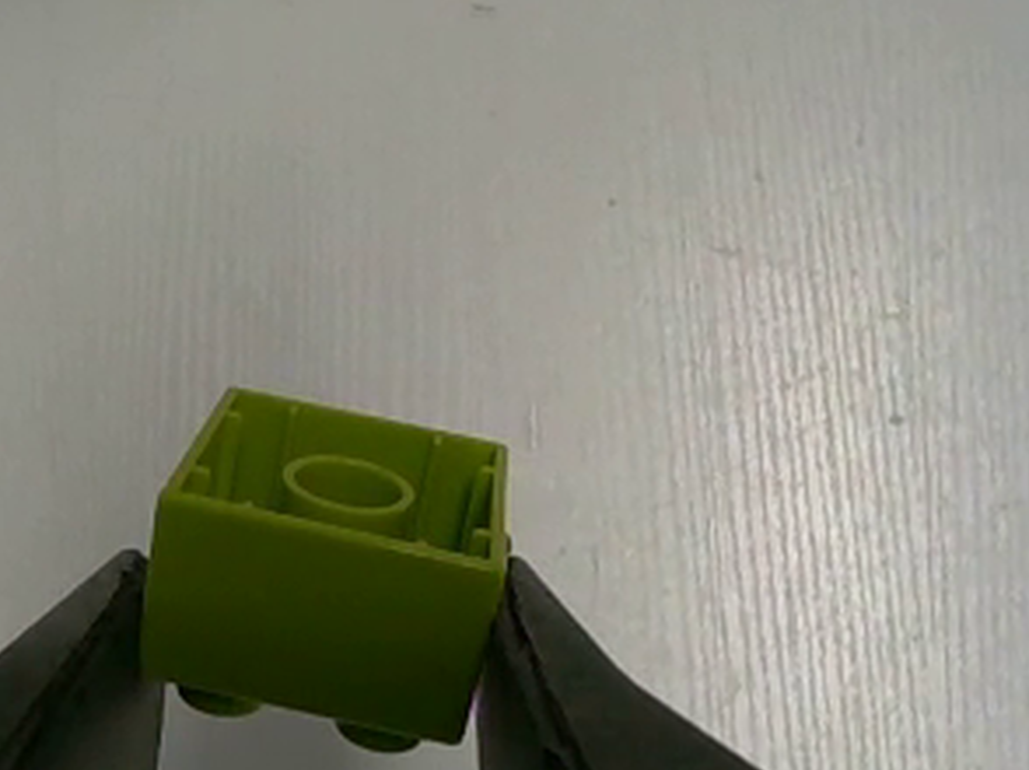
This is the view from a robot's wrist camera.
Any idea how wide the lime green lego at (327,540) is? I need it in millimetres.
About 31 millimetres.

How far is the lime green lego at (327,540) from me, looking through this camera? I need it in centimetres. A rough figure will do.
About 12 centimetres.

